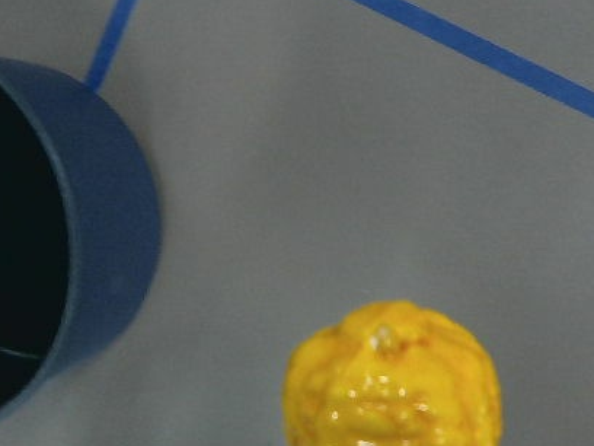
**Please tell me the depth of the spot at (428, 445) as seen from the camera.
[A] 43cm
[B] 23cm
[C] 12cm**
[C]

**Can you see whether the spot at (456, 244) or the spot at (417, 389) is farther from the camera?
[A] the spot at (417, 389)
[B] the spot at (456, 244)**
[B]

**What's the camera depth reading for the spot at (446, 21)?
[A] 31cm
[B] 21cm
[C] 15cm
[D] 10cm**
[A]

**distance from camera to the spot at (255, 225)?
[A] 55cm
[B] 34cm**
[B]

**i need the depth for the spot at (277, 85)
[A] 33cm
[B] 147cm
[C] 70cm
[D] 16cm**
[A]

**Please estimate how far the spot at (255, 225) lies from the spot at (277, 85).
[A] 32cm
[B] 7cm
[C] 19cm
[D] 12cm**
[B]

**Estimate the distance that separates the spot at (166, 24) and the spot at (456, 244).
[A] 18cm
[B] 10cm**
[A]

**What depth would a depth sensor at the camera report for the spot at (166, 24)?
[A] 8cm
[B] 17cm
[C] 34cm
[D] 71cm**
[C]

